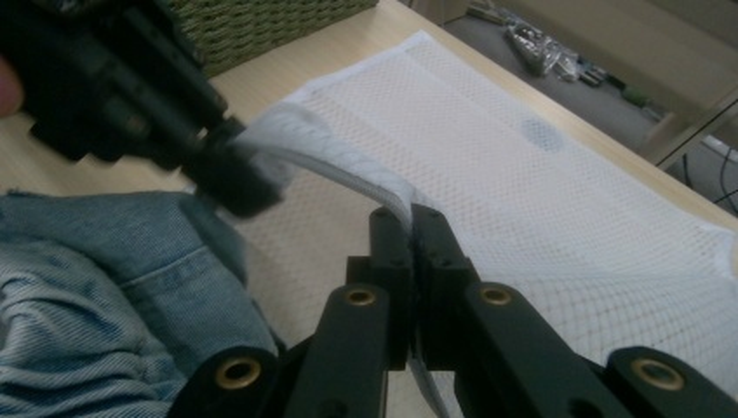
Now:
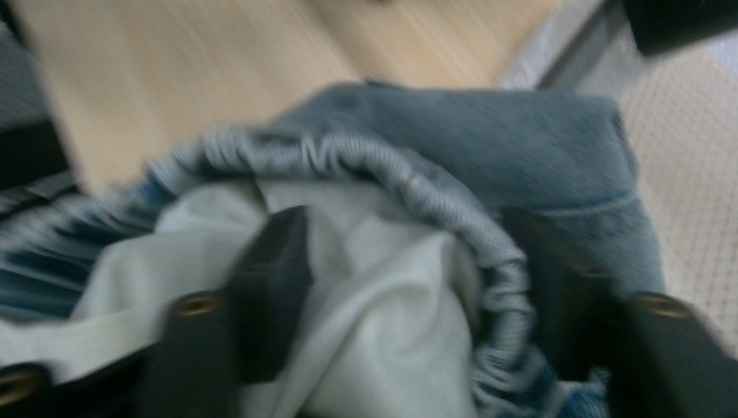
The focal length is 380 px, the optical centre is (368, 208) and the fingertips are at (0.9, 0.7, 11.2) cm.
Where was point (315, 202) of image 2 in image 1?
out of view
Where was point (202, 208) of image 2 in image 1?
out of view
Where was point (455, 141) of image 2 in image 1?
[76, 231]
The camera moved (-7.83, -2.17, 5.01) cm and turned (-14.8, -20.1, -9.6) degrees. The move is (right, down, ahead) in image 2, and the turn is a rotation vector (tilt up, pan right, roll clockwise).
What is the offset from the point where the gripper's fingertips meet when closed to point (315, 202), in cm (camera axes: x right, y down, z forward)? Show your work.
In image 1: out of view, so can't triangulate
Depth ≈ 11.5 cm
Right of the camera = (x - centre x) · depth / focal length = (315 - 368) · 11.5 / 380 = -1.6 cm
Down from the camera = (y - centre y) · depth / focal length = (202 - 208) · 11.5 / 380 = -0.2 cm
From the fingertips = (right, down, depth) - fingertips = (-1.6, -0.2, 11.5) - (0.9, 0.7, 11.2) = (-2.5, -0.9, 0.3) cm
Is that point where the fingertips would close? maybe
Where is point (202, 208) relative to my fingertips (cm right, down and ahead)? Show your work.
In image 1: out of view, so can't triangulate
Depth ≈ 11.2 cm
Right of the camera = (x - centre x) · depth / focal length = (202 - 368) · 11.2 / 380 = -4.9 cm
Down from the camera = (y - centre y) · depth / focal length = (208 - 208) · 11.2 / 380 = 0.0 cm
From the fingertips = (right, down, depth) - fingertips = (-4.9, 0.0, 11.2) - (0.9, 0.7, 11.2) = (-5.8, -0.7, 0.0) cm
Is that point where the fingertips would close? no
